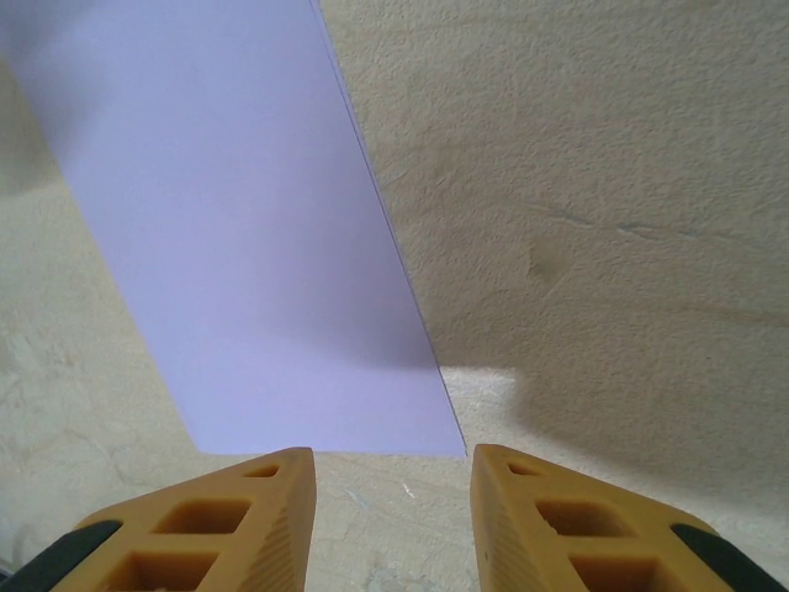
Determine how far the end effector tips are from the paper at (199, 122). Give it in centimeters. 8.8 centimeters.
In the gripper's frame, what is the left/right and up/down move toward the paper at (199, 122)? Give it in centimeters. 4.6 centimeters left, then 5.7 centimeters up.
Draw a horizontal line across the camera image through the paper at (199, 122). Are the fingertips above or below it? Below.
